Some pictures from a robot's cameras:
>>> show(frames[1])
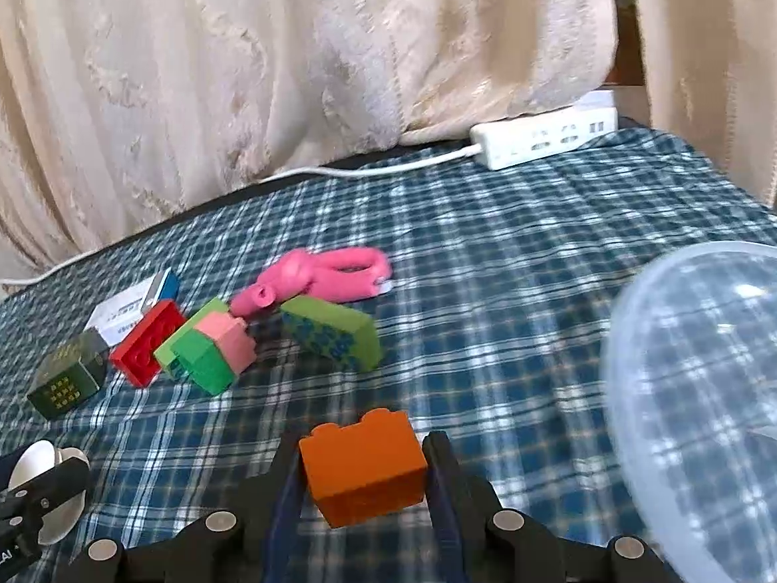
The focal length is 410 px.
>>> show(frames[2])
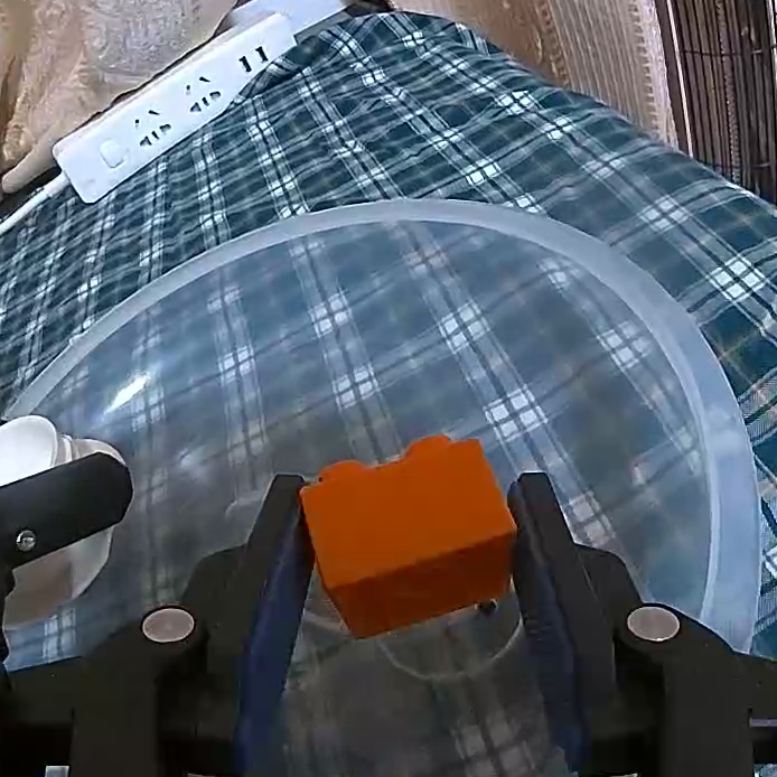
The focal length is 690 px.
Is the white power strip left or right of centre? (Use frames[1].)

right

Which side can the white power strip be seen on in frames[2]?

left

